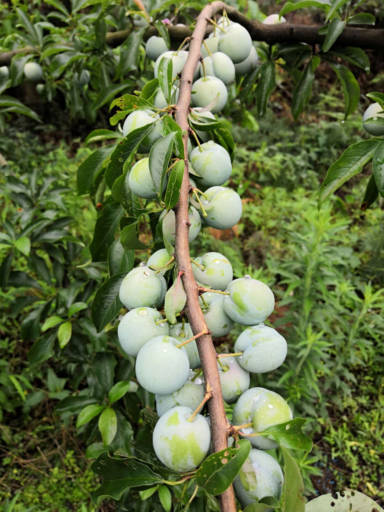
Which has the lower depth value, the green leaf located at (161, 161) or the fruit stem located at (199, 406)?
the fruit stem
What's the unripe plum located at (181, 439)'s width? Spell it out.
four centimetres
